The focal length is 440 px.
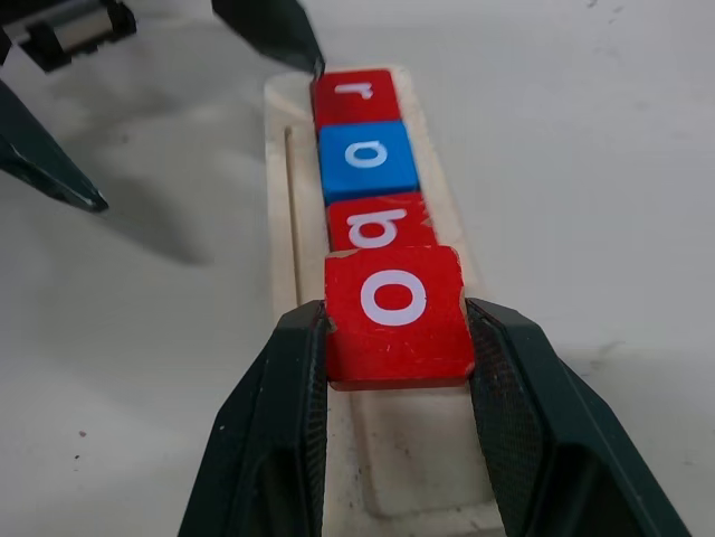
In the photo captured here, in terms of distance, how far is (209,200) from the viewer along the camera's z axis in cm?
15.3

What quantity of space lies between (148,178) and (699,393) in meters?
0.183

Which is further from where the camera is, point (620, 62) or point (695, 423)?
point (620, 62)

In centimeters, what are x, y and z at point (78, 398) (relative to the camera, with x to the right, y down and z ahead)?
(-7.4, 3.5, 11.7)

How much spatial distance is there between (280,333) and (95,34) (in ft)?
0.427

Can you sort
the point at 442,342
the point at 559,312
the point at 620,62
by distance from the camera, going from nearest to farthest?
the point at 442,342 < the point at 559,312 < the point at 620,62

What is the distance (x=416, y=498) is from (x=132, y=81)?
0.192m

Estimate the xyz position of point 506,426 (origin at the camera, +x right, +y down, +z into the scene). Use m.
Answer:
(0.026, 0.027, 0.074)

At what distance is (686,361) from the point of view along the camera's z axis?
119 millimetres

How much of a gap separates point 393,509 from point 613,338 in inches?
3.02

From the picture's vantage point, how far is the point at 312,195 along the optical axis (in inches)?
5.85

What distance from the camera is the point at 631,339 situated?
122mm

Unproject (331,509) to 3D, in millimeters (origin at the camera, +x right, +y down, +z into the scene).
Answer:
(-5, 55, 100)

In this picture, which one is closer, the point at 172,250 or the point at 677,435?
the point at 677,435

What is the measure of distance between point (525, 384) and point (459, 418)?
0.046 meters

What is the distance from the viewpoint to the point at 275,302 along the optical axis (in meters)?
0.130

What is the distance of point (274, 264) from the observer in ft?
0.447

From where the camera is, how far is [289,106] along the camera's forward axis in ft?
0.569

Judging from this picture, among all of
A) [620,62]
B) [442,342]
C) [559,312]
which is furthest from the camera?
[620,62]

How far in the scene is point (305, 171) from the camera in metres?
0.155

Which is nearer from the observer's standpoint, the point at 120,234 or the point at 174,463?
the point at 174,463

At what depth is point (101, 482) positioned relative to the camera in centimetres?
10.6

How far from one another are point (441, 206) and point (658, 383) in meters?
0.078
